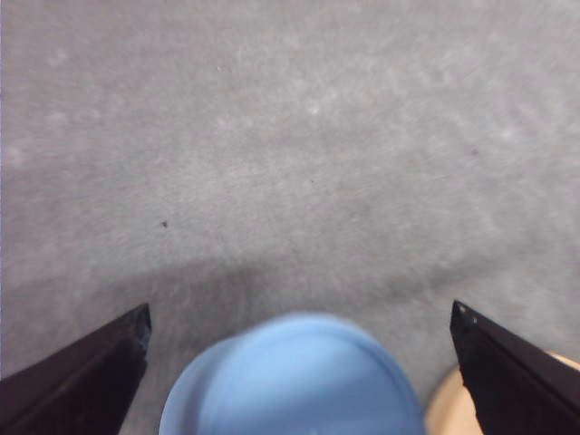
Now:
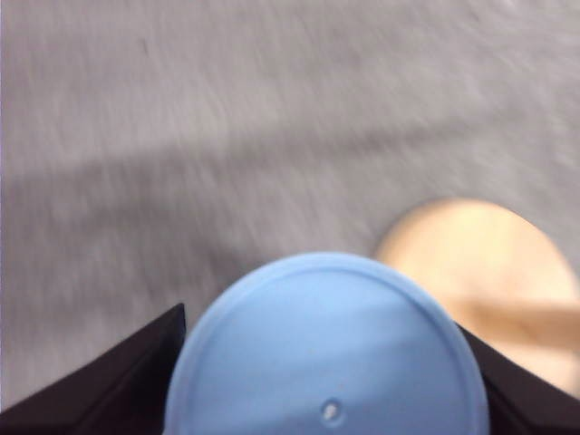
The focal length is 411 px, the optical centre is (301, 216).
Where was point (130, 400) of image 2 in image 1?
on the gripper
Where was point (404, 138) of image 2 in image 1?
[427, 284]
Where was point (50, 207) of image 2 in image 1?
hidden
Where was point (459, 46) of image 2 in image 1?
[466, 184]
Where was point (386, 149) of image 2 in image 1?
[410, 299]
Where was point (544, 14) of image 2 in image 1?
[544, 141]
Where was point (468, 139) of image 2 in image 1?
[496, 276]
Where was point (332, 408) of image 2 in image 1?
out of view
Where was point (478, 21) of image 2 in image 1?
[480, 157]
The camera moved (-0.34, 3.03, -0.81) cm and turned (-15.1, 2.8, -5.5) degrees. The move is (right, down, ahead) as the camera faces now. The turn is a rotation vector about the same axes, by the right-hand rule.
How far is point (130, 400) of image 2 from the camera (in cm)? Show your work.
Same point in image 1: it moves with the camera, so can't triangulate
Depth ≈ 8.2 cm
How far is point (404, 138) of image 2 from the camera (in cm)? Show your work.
Same point in image 1: (427, 284)
Lens distortion: small
Corrected for the turn = (427, 284) rotated by (15.1, -2.8, 5.5) degrees = (402, 185)
Disparity in y = 185 - 138 = 47 px
Pixels from centre = 185 - 216 = -31 px
Depth = (focal length × move down - pixels from centre × move ahead) / disparity = (411 × 3.03 - (-31) × (-0.81)) / 47 = (1245.33 - 25.11) / 47 = 1220.22 / 47 = 26.0 cm
